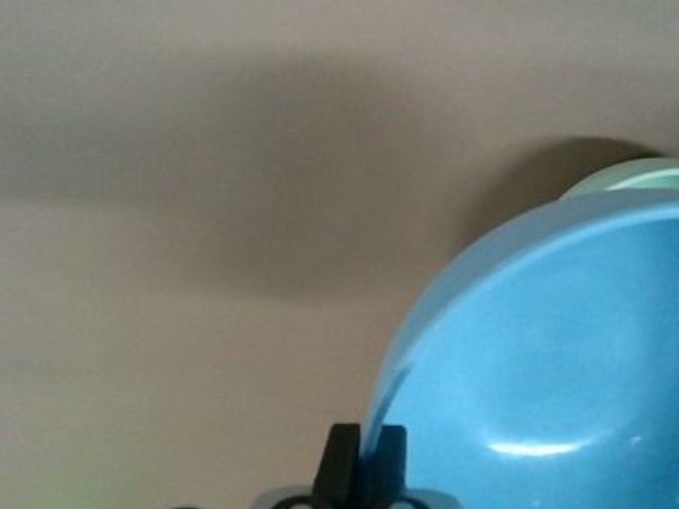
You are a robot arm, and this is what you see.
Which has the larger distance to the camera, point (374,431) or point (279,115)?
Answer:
Point (279,115).
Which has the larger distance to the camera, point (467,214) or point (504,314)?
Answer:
Point (467,214).
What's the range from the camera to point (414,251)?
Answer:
Roughly 0.362 m.
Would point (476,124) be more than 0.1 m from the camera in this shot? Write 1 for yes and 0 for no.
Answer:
1
